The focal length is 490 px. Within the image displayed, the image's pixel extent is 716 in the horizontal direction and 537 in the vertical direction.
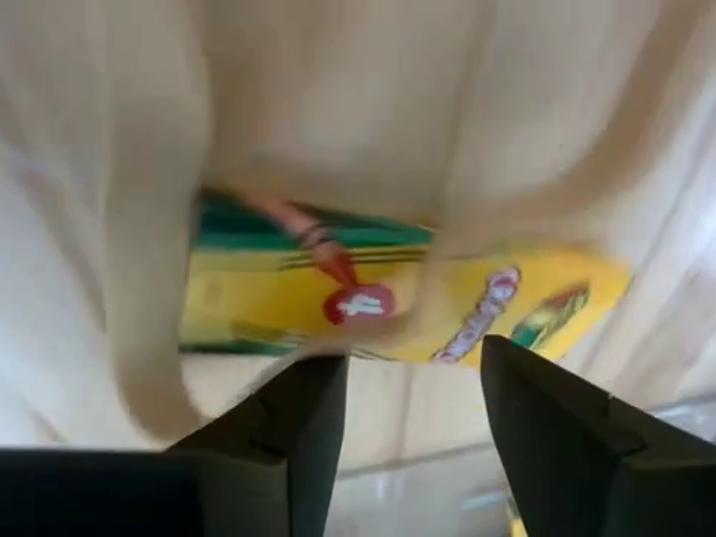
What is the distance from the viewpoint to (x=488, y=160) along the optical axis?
0.315 ft

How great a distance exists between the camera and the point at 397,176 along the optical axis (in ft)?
0.309

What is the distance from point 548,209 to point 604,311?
0.049 m

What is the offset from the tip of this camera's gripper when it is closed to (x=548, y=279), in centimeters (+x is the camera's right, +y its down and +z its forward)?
(3.6, -1.6, 1.5)

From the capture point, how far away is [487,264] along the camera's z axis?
0.115 metres

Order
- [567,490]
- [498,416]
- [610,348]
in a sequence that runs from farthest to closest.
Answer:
[610,348]
[498,416]
[567,490]

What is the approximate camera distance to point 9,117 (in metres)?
0.076

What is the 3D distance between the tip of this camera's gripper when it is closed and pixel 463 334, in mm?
29

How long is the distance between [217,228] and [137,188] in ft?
0.051

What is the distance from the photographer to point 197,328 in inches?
4.37

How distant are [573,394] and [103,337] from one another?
3.85 inches

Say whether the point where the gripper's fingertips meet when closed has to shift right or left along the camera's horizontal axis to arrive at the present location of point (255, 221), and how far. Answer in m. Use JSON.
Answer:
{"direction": "left", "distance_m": 0.033}

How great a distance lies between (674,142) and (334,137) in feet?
0.244

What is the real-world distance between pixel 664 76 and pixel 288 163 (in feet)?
0.242

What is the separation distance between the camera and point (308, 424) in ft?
0.218

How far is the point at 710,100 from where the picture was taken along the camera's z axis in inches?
3.80

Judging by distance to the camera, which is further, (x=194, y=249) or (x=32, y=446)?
(x=32, y=446)

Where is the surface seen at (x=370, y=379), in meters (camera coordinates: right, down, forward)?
(0.004, 0.032, 0.140)

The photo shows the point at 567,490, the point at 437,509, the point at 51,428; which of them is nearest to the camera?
the point at 567,490

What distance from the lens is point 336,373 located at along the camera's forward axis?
8.6 centimetres

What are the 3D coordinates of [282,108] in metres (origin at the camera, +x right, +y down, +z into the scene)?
(-0.013, -0.027, 0.081)

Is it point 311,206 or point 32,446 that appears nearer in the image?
point 311,206

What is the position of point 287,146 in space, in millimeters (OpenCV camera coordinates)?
(-12, -21, 86)

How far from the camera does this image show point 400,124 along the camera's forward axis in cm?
8.7

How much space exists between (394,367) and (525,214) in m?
0.058

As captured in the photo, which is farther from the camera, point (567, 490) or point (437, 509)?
point (437, 509)

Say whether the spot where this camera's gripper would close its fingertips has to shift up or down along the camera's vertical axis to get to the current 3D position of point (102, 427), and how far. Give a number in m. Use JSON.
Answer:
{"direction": "down", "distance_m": 0.023}
